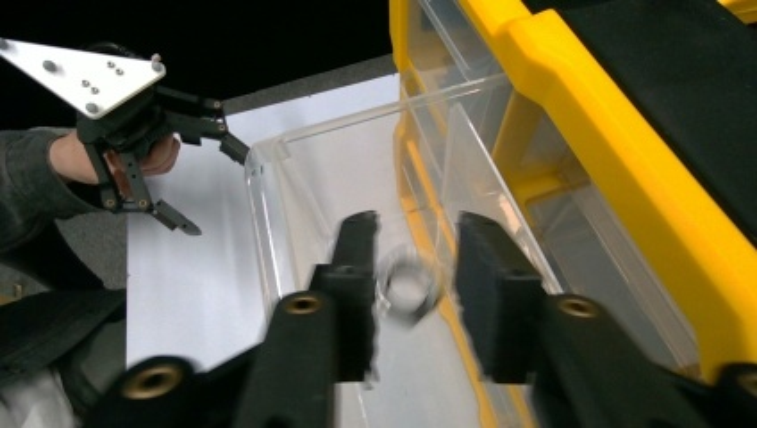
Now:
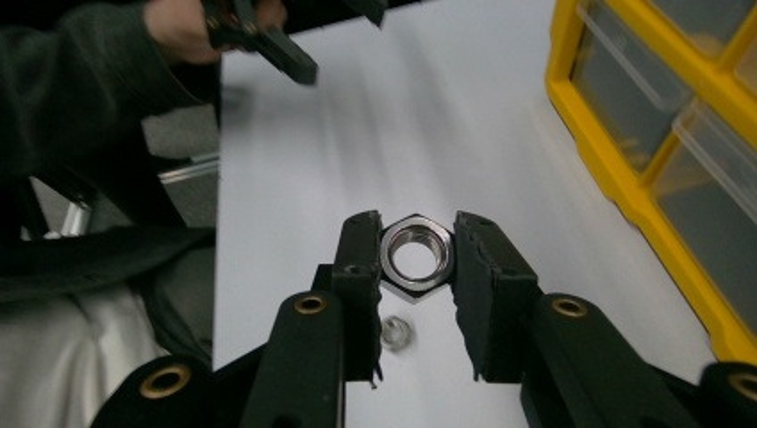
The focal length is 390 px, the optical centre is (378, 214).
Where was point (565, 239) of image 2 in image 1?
[398, 330]
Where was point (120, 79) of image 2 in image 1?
[26, 202]
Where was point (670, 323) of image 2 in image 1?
[457, 395]
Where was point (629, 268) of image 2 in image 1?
[438, 353]
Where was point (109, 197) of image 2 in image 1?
[21, 271]
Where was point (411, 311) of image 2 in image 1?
hidden
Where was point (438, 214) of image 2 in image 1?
hidden
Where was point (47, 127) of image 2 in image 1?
out of view
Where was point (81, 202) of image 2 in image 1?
out of view
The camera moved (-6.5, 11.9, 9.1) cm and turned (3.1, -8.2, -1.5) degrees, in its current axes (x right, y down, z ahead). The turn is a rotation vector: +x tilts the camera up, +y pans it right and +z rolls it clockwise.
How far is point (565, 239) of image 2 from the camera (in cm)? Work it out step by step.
Match in image 1: (398, 330)
Lens distortion: small
Without the rotation = (398, 330) rotated by (-3.1, 8.2, 1.5) degrees = (452, 357)
Shift in y = 357 − 239 = 118 px
Pixels from centre = 357 − 214 = 143 px
Depth = (focal length × move down − pixels from centre × move ahead) / shift = (390 × 11.9 − 143 × 9.1) / 118 = (4641 − 1301.3) / 118 = 3339.7 / 118 = 28.3 cm
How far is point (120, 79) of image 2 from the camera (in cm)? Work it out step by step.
Match in image 1: (26, 202)
Lens distortion: small
Without the rotation = (26, 202) rotated by (-3.1, 8.2, 1.5) degrees = (117, 216)
Shift in y = 216 − 79 = 137 px
Pixels from centre = 216 − 214 = 2 px
Depth = (focal length × move down − pixels from centre × move ahead) / shift = (390 × 11.9 − 2 × 9.1) / 137 = (4641 − 18.2) / 137 = 4622.8 / 137 = 33.7 cm
